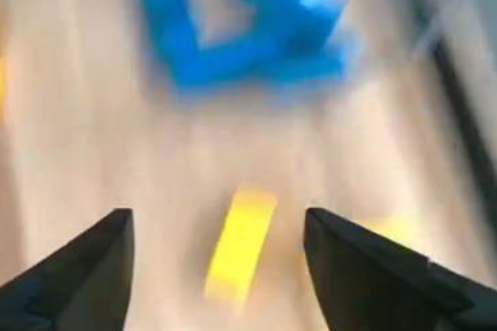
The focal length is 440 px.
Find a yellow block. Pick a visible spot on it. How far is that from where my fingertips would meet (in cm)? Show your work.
Where the fingertips would meet: at (227, 226), depth ≈ 10.9 cm
Yellow block: at (227, 278), depth ≈ 28.9 cm
Forward = object depth - fingertip depth = 28.9 - 10.9 = 18.0 cm
Right of the fingertips ≈ 1.8 cm
Down from the fingertips ≈ 6.5 cm
Distance = √(forward² + right² + down²) = √(18.0² + 1.8² + 6.5²) = 19.2 cm
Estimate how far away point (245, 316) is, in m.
0.298
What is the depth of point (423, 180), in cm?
31.4
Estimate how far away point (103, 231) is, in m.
0.091
